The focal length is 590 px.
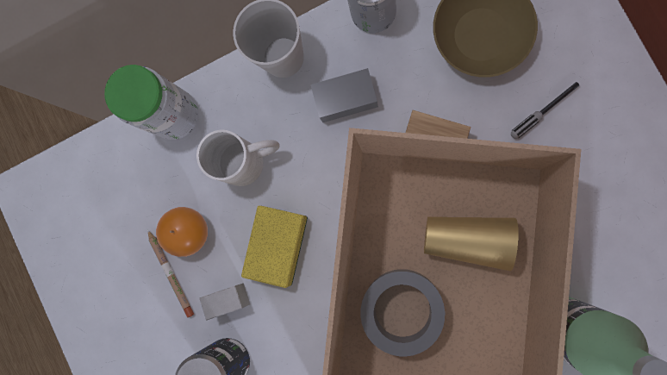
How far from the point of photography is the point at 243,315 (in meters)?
0.849

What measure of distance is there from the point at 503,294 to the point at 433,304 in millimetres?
110

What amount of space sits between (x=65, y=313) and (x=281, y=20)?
1.737 ft

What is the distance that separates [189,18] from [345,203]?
696mm

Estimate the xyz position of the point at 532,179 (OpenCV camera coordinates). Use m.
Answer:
(0.277, -0.011, 0.815)

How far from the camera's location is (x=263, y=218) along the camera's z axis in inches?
32.17

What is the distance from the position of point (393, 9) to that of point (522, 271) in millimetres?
401

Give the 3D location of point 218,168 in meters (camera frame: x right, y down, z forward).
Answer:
(-0.165, -0.027, 0.854)

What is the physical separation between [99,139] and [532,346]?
2.237ft

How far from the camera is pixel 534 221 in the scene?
81.0cm

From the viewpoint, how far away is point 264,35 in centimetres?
84.4

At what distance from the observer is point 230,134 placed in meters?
0.793

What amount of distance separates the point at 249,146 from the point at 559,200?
0.395 m

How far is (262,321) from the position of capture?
84.6cm

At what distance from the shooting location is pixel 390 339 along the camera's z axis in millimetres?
780

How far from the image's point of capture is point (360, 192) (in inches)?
33.11

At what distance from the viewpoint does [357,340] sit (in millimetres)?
825

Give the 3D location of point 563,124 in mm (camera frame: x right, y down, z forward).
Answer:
(321, -88, 819)
